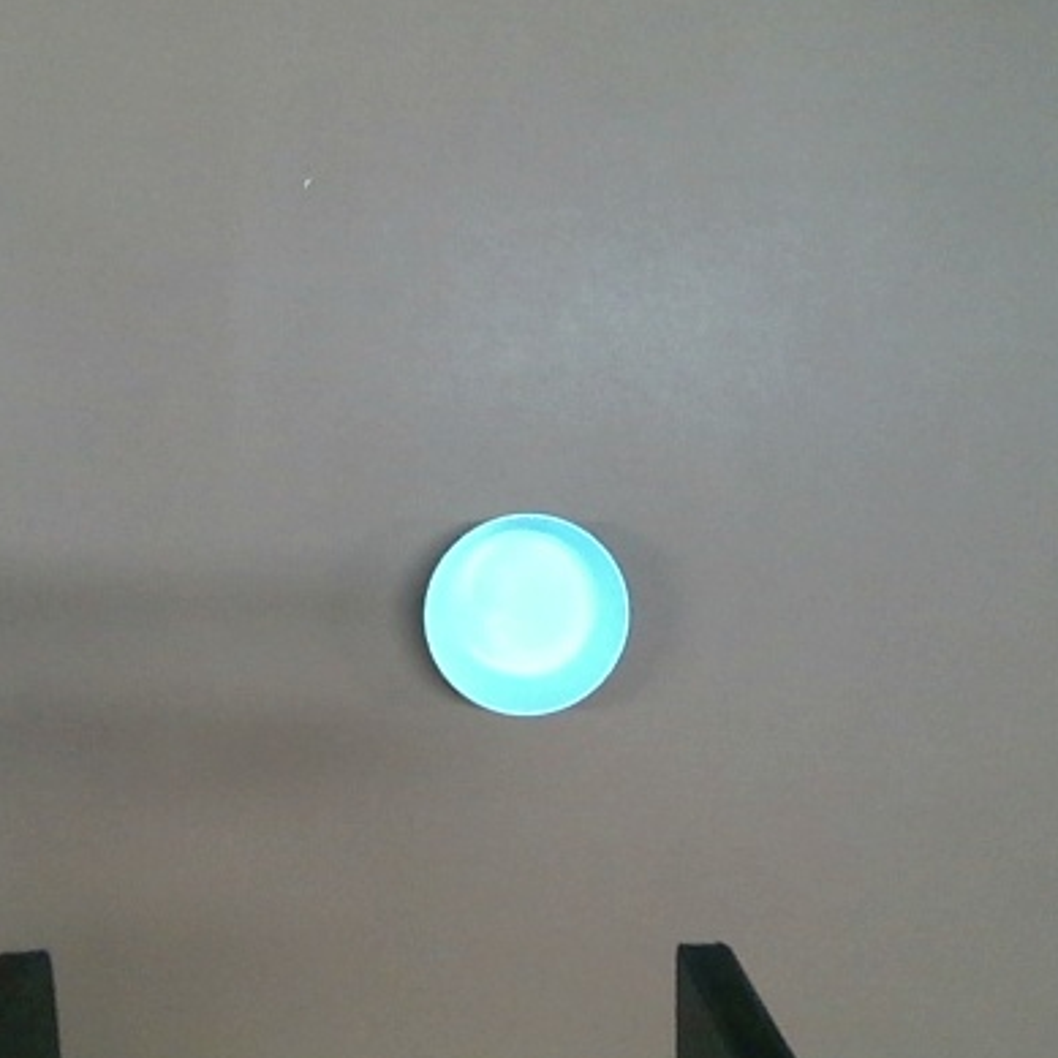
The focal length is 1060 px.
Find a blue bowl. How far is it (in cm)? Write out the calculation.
Location: (529, 596)
Edge pixels: (425, 614), (629, 614)
Span in the image = 629 - 425 = 204 px
True span ~ 12.2 cm
Depth = focal length * true span / span in the image = 1060 * 12.2 / 204 = 63.4 cm
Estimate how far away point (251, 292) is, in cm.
63.1
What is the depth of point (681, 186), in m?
0.617
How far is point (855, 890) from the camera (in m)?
0.683
